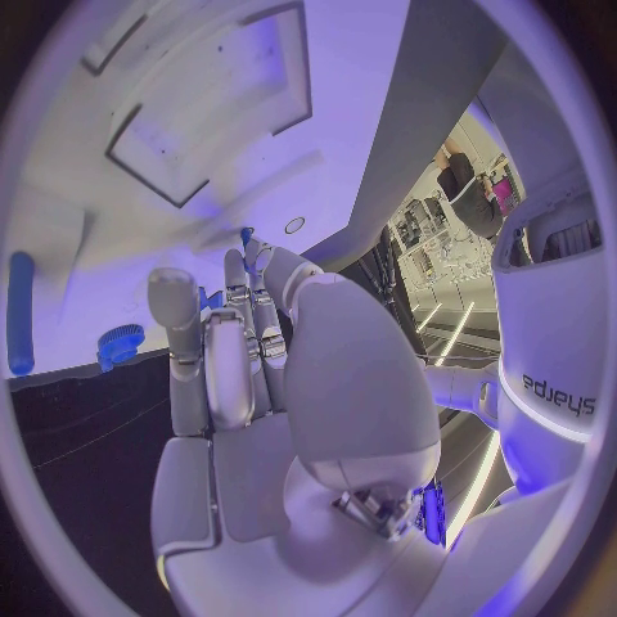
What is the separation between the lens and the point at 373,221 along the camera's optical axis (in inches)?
11.64

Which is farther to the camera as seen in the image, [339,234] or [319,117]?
[339,234]

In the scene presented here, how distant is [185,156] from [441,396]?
0.56 meters

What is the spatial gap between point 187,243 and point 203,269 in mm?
39

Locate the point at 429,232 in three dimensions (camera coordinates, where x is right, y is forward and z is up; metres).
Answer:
(2.482, 2.703, 1.191)

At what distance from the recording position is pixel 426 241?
2.73 m

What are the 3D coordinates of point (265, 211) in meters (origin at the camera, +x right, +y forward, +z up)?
(-0.027, 0.118, 0.057)

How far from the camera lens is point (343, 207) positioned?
0.602 feet

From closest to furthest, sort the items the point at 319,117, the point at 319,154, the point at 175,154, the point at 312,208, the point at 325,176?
the point at 175,154, the point at 319,117, the point at 319,154, the point at 325,176, the point at 312,208

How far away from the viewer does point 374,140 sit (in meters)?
0.10

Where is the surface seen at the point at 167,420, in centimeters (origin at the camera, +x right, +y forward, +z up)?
(-60.7, 58.1, -40.7)

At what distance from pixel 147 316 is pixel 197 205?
137 mm

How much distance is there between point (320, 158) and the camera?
0.10 m

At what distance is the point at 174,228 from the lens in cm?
8.2

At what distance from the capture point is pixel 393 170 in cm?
15.6

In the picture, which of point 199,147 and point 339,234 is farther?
point 339,234

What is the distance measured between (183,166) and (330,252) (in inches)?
12.32

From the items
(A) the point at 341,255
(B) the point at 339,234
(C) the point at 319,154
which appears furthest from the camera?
(A) the point at 341,255

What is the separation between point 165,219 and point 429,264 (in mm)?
3964

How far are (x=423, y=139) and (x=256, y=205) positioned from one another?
0.581 ft

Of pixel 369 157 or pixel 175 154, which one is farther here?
pixel 369 157

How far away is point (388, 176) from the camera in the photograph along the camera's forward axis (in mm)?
164

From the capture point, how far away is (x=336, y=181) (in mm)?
132
